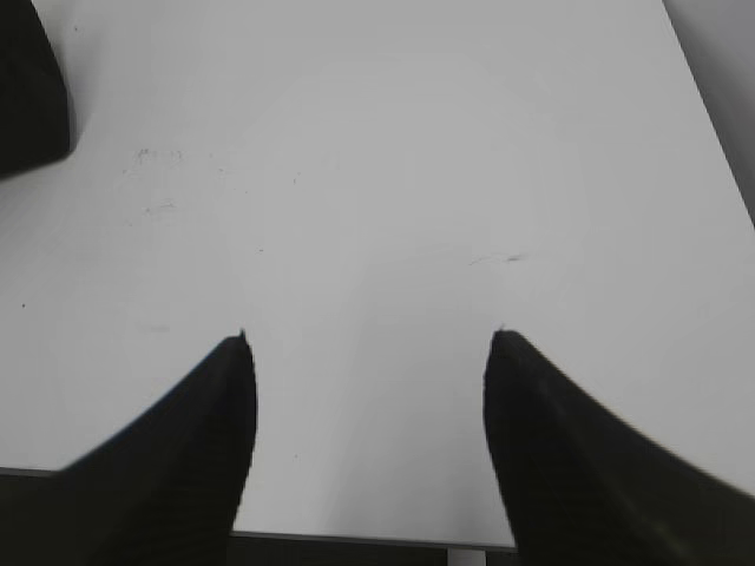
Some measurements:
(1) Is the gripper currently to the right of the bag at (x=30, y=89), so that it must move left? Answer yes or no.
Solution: yes
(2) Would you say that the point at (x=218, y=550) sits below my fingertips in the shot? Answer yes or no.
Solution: Yes.
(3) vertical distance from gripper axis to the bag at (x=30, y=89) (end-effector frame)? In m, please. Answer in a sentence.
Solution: I'd say 0.016 meters up.
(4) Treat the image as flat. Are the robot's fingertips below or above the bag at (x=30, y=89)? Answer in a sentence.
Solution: In the image, the robot's fingertips are below the bag at (x=30, y=89).
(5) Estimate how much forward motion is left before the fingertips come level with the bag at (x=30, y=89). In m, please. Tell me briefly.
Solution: Approximately 0.314 meters.
